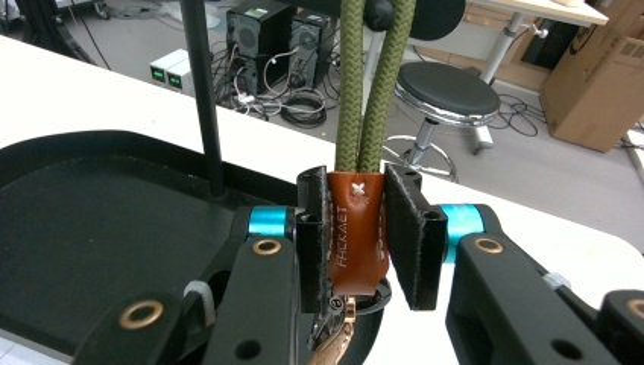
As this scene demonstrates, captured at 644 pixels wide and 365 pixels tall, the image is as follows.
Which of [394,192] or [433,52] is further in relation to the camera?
[433,52]

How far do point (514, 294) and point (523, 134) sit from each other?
79.17 inches

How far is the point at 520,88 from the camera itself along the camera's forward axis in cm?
216.0

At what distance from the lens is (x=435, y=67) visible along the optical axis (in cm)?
103.7

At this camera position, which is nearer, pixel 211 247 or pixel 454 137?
pixel 211 247

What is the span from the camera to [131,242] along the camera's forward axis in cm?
23.5

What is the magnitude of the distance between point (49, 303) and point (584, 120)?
2076 mm

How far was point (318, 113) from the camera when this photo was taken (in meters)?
1.587

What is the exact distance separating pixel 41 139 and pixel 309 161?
0.225m

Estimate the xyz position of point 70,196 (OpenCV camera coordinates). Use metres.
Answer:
(-0.195, 0.012, 0.254)

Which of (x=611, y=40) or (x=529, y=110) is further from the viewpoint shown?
(x=529, y=110)

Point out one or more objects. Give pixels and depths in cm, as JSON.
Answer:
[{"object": "brown leather tag", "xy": [354, 236], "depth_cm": 8.7}, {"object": "metal clip", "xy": [331, 338], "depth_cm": 9.4}]

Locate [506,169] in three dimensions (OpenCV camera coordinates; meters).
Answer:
(0.845, -0.057, 1.501)

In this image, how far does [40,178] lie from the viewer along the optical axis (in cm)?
26.1

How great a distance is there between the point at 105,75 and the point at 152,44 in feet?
5.404

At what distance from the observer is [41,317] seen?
7.56 inches

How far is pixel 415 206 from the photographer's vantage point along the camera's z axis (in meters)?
0.073

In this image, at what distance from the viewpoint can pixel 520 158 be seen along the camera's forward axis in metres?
1.584
